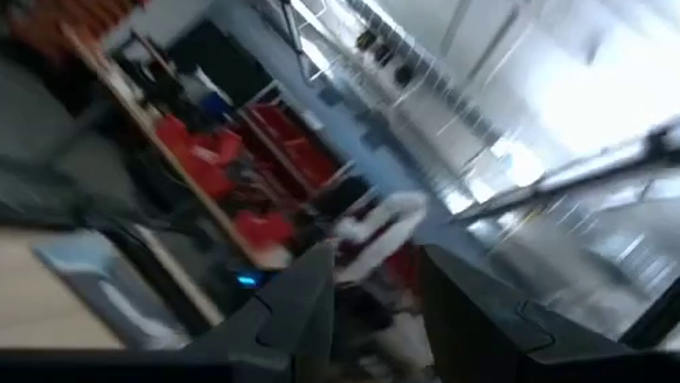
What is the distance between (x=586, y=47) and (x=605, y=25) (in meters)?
0.239

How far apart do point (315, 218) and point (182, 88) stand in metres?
1.956

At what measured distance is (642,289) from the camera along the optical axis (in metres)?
3.837

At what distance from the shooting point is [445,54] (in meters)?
4.203

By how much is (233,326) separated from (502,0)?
3.558 m

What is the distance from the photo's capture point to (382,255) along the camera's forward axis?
2379 mm

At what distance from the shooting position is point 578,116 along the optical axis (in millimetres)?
3329

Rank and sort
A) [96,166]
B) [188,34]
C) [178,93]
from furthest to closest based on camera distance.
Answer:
[188,34] → [96,166] → [178,93]

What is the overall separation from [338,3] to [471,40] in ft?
6.032

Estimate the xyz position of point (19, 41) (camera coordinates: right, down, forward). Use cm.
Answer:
(-286.0, -133.8, 390.9)

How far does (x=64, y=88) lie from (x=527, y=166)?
4.541 m

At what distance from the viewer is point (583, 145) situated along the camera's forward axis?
350.1cm

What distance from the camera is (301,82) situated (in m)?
5.386

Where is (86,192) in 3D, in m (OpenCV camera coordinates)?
(-1.797, 0.005, 3.128)

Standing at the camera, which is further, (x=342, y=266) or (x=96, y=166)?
(x=96, y=166)

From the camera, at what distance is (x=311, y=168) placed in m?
4.812

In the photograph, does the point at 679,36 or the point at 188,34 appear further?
the point at 188,34

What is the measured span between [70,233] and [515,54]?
3.465 meters

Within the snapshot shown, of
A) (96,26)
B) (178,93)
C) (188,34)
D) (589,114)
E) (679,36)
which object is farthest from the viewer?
(188,34)

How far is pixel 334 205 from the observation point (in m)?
4.831

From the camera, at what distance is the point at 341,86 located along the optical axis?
5429 mm

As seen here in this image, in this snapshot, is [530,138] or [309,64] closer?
[530,138]

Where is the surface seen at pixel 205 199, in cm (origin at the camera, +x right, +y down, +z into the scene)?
(-68.2, 3.8, 225.4)
